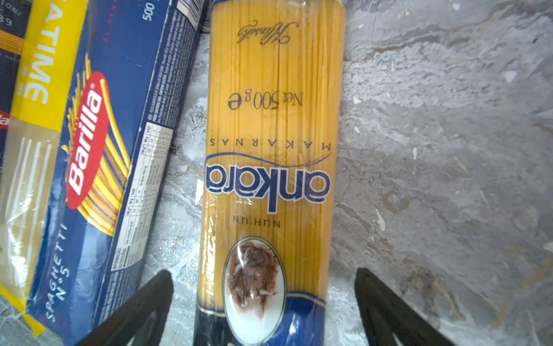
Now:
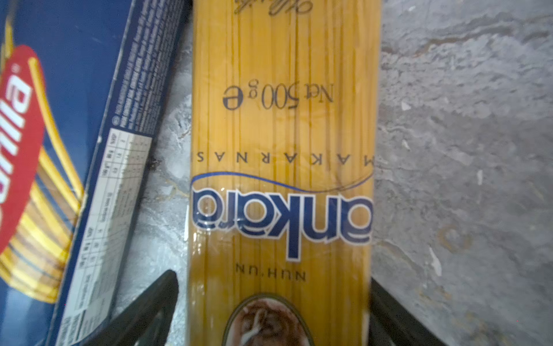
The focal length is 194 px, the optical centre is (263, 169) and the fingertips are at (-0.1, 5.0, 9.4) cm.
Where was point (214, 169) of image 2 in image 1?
[221, 151]
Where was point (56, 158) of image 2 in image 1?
[115, 141]
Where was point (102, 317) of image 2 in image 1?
[139, 256]
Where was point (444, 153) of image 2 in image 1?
[386, 135]
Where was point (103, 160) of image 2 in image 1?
[142, 143]
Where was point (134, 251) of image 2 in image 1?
[160, 213]
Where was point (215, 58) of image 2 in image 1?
[223, 74]
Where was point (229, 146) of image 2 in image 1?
[232, 134]
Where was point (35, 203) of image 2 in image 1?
[103, 169]
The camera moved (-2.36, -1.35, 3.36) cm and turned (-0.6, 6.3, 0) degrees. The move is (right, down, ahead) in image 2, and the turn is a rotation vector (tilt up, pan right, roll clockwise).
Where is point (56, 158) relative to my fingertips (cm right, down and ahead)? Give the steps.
Same point in image 1: (115, 141)
Lens distortion: small
With the camera's turn undone = (115, 141) rotated by (0.6, -6.3, 0) degrees = (78, 136)
Parallax in x = 78 − 56 = 22 px
Pixels from centre = 78 − 263 = -185 px
Depth = (focal length × move right − pixels from centre × move ahead) / parallax = (194 × (-2.36) − (-185) × 3.36) / 22 = (-457.84 − (-621.6)) / 22 = 163.76 / 22 = 7.4 cm
Right of the camera = (x − centre x) × depth / focal length = (56 − 263) × 7.4 / 194 = -7.9 cm
Down from the camera = (y − centre y) × depth / focal length = (158 − 169) × 7.4 / 194 = -0.4 cm
From the fingertips = (right, down, depth) − fingertips = (-7.9, -0.4, 7.4) − (-0.1, 5.0, 9.4) = (-7.8, -5.4, -2.0) cm
Between the fingers? no
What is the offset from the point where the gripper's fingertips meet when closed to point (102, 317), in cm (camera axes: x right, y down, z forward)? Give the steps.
Same point in image 1: (139, 256)
Lens distortion: small
With the camera's turn undone = (139, 256) rotated by (0.6, -6.3, 0) degrees = (107, 261)
Parallax in y = 261 − 317 = -56 px
Pixels from centre = 261 − 169 = 92 px
Depth = (focal length × move down − pixels from centre × move ahead) / parallax = (194 × (-1.35) − 92 × 3.36) / (-56) = (-261.9 − 309.12) / (-56) = -571.02 / (-56) = 10.2 cm
Right of the camera ≈ -8.5 cm
Down from the camera ≈ 7.3 cm
From the fingertips = (right, down, depth) − fingertips = (-8.5, 7.3, 10.2) − (-0.1, 5.0, 9.4) = (-8.4, 2.3, 0.8) cm
Between the fingers? no
